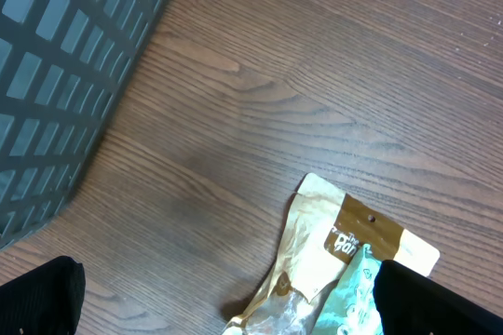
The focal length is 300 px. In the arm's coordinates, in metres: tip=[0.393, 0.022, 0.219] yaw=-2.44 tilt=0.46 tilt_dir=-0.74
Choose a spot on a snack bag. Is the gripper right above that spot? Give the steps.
Snack bag: pixel (333, 224)
Spot straight below the gripper: (237, 200)
Error right in the picture: about 0.098 m
Error up in the picture: about -0.022 m
Picture right, in the arm's axes = (cos(yaw), sin(yaw)) = (cos(-2.44), sin(-2.44)) = (-0.764, -0.645)
Picture up, in the arm's axes = (-sin(yaw), cos(yaw)) = (0.645, -0.764)
Move = error right * picture right + error up * picture up = 0.098 * (-0.764, -0.645) + (-0.022) * (0.645, -0.764) = (-0.089, -0.046) m
New position = tip + move = (0.393, 0.022) + (-0.089, -0.046) = (0.304, -0.024) m
Distance to move = sqrt((-0.089)^2 + (-0.046)^2) = 0.100 m
Lined up (within 0.02 m)? 0.100 >= 0.02, so no
